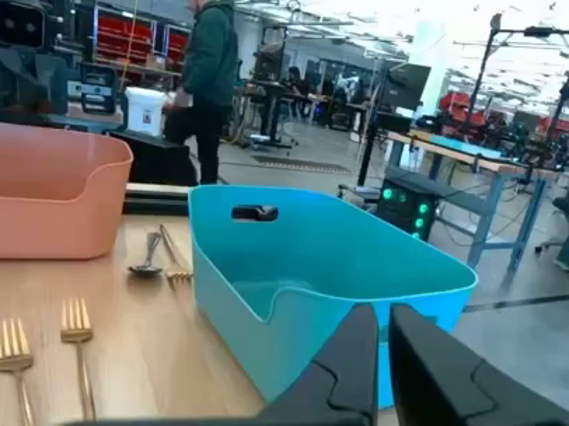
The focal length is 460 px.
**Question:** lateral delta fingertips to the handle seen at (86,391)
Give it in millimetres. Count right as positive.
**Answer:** -190

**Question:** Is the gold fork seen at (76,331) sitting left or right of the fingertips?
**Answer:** left

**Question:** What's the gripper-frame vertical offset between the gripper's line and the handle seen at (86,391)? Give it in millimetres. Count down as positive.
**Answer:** +156

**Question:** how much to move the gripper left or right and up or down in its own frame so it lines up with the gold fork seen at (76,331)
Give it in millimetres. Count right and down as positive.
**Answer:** [-232, +147]

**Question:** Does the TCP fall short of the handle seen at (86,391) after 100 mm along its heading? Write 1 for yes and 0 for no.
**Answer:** 1

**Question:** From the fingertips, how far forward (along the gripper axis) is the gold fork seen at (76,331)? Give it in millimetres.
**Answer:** 246

